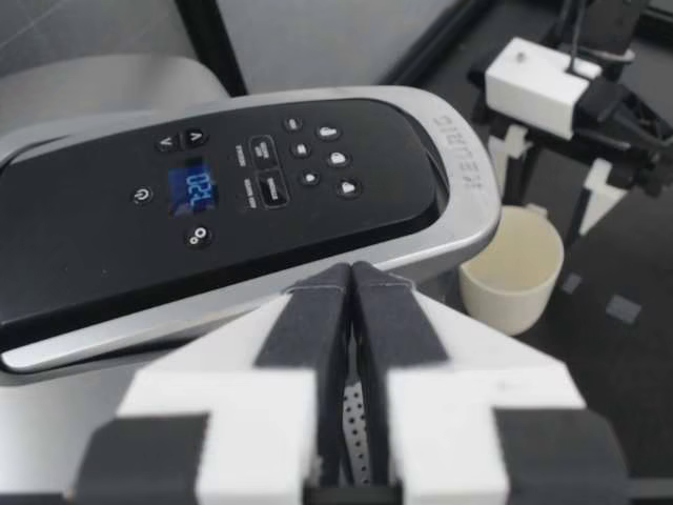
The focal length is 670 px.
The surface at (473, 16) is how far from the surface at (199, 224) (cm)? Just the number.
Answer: 50
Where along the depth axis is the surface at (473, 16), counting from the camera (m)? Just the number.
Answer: 0.66
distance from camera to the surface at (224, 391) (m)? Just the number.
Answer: 0.06
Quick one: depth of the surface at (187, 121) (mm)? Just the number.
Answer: 284
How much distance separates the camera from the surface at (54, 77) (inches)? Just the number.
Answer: 13
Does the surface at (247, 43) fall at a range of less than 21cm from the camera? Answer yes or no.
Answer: no
